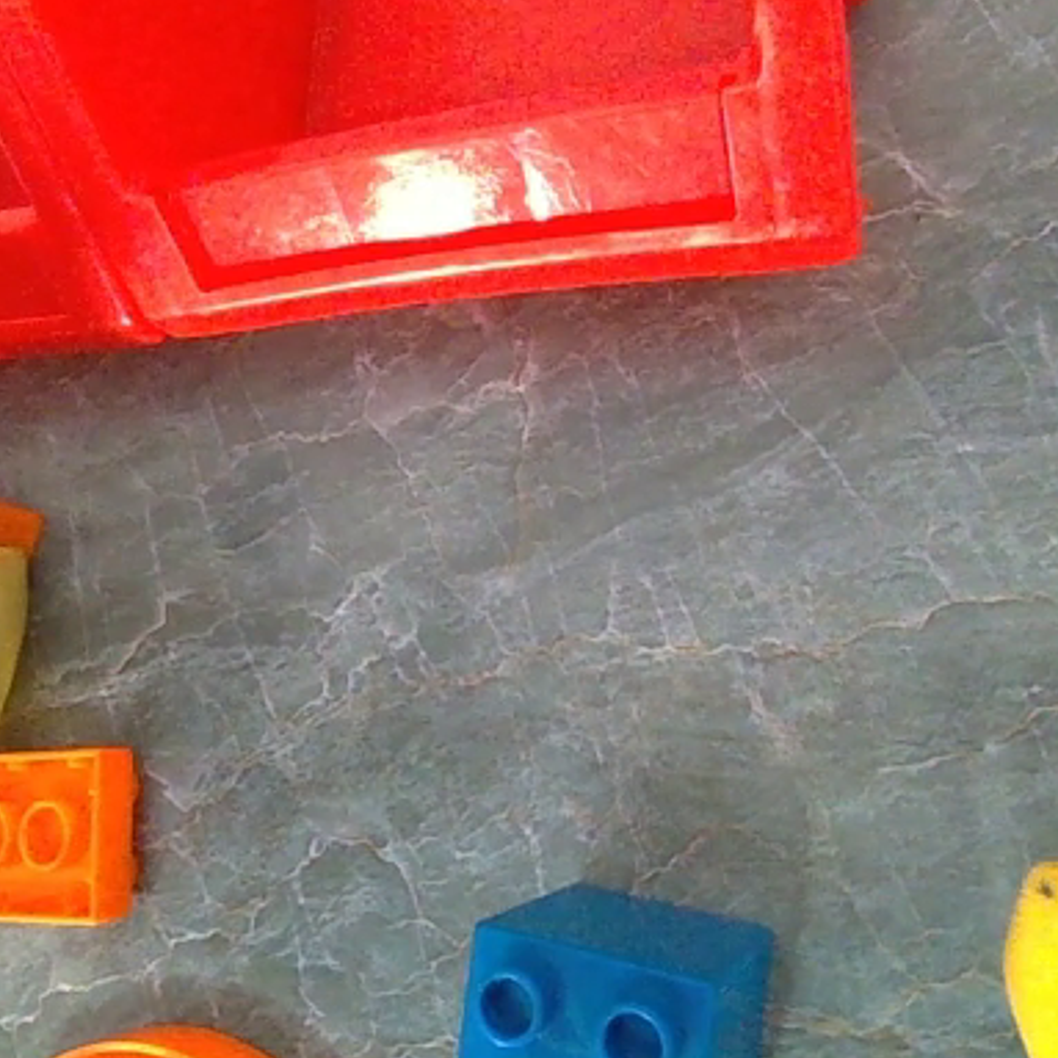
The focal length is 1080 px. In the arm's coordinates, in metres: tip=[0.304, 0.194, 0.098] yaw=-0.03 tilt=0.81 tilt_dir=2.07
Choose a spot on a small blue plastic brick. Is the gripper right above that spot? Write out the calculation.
Small blue plastic brick: at (614, 1009)
Going straight down, the gripper lands at: (718, 844)
Offset right in the picture: about -0.002 m
Offset up in the picture: about -0.016 m
Picture right, in the arm's axes = (cos(yaw), sin(yaw)) = (cos(-0.03), sin(-0.03)) = (1.000, -0.030)
Picture up, in the arm's axes = (-sin(yaw), cos(yaw)) = (0.030, 1.000)
Move = offset right * picture right + offset up * picture up = -0.002 * (1.000, -0.030) + (-0.016) * (0.030, 1.000) = (-0.002, -0.016) m
Target = tip + move = (0.304, 0.194) + (-0.002, -0.016) = (0.302, 0.178) m
Distance to move = sqrt((-0.002)^2 + (-0.016)^2) = 0.016 m
Lined up (within 0.02 m)? 0.016 < 0.02, so yes
